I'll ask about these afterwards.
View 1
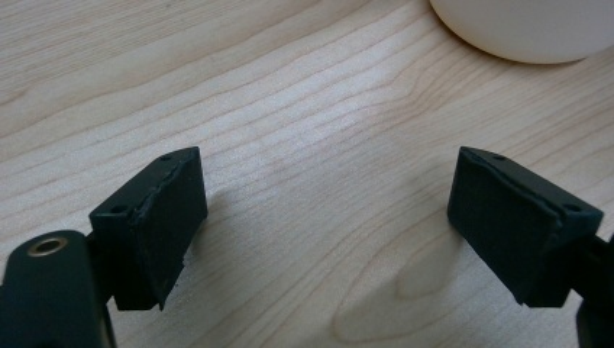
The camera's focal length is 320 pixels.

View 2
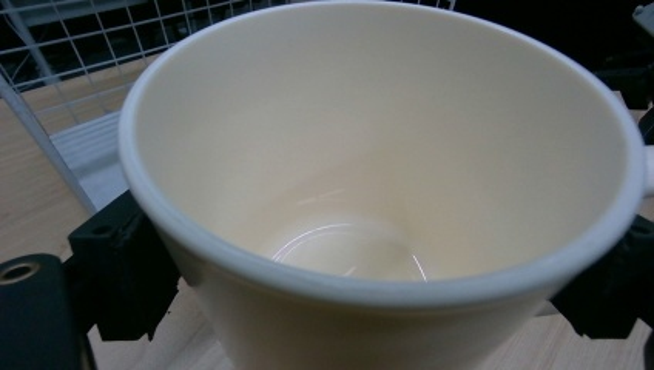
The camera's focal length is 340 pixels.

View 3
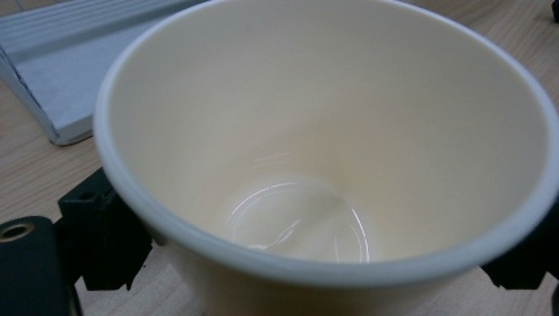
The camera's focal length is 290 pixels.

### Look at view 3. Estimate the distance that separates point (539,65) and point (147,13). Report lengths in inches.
13.1

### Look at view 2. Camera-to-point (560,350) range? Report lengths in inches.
7.7

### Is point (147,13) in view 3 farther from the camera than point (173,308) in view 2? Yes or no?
Yes.

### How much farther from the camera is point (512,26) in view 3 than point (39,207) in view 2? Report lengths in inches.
1.5

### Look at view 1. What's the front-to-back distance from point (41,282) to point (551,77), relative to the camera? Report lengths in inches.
2.9

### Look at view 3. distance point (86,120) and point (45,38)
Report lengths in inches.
3.9

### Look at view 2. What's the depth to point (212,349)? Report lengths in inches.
7.3

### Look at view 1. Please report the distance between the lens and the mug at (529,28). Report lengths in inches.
4.5

